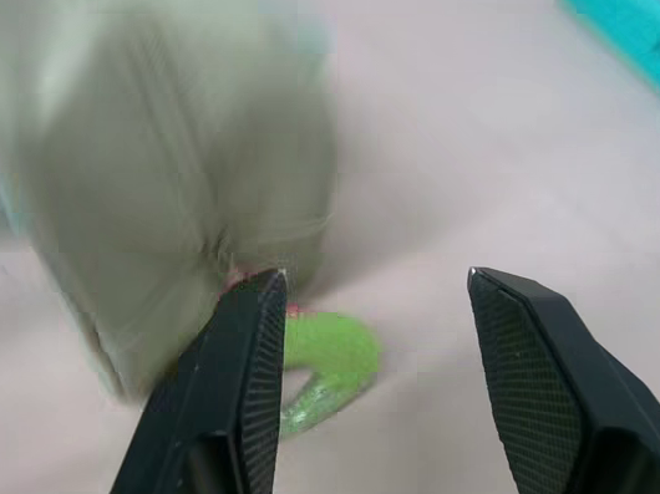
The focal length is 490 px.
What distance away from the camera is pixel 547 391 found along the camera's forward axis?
0.07 meters

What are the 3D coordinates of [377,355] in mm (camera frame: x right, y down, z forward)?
(19, 42, 191)

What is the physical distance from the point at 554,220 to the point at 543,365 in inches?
9.18

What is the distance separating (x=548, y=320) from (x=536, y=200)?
0.23 metres

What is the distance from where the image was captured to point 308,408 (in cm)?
17.7

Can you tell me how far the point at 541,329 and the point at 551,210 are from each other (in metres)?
0.23

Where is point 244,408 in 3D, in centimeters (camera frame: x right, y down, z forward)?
(-1.1, 2.0, 6.2)

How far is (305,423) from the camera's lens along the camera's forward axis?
6.82 inches

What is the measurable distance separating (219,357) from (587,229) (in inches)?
10.49

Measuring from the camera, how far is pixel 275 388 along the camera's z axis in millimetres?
77

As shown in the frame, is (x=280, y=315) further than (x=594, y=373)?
Yes

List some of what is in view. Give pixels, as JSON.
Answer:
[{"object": "green plush keychain", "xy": [324, 363]}]

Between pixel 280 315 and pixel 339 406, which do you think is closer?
pixel 280 315

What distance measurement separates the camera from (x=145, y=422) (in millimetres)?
62

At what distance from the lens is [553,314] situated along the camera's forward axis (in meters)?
0.07

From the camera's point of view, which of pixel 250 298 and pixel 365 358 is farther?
pixel 365 358

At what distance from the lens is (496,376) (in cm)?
8.8

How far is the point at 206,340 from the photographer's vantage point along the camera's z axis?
7.0 cm
